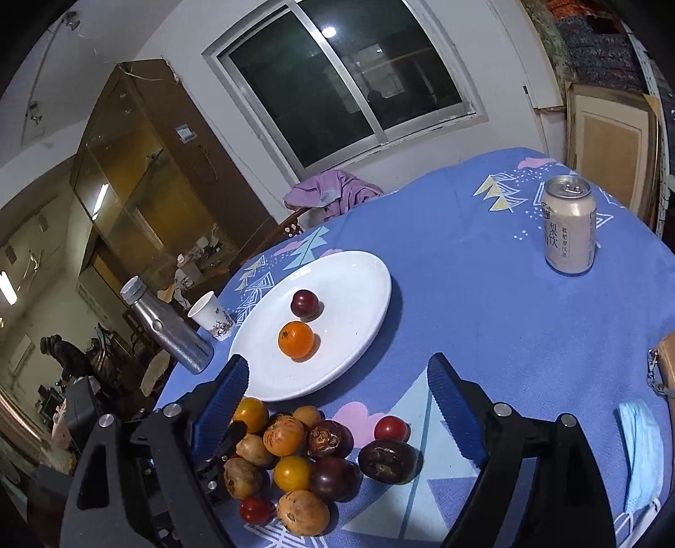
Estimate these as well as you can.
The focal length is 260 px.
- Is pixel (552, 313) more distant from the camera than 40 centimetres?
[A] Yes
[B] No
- B
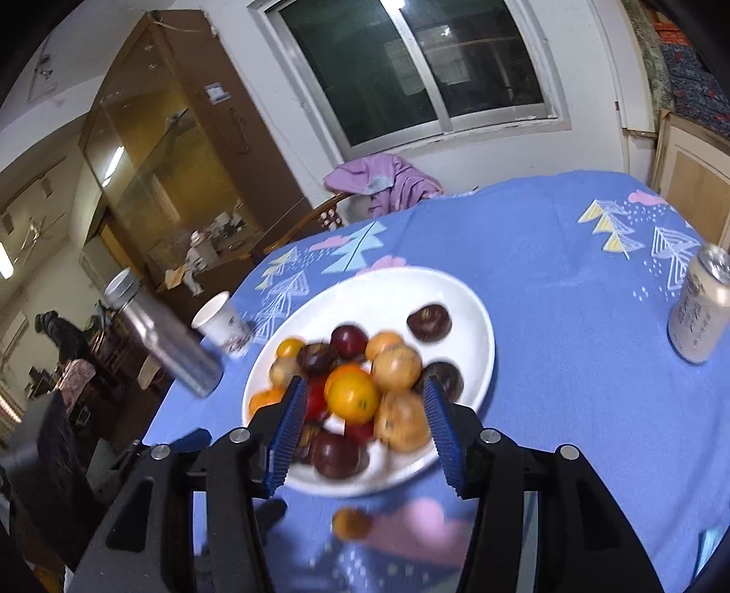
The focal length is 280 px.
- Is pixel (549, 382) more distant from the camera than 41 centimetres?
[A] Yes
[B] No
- B
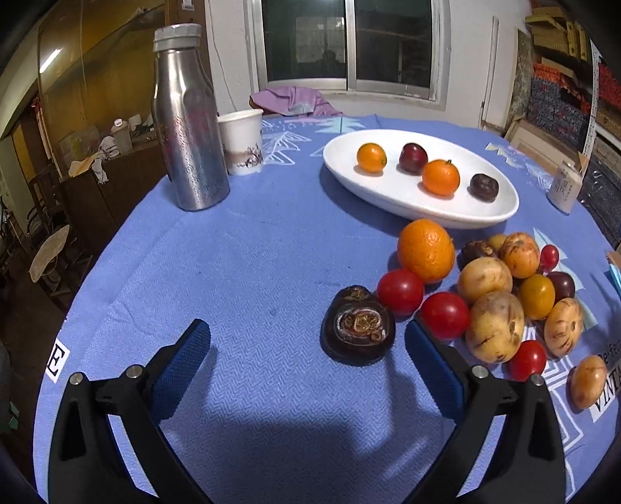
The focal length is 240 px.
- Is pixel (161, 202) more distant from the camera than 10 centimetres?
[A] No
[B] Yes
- B
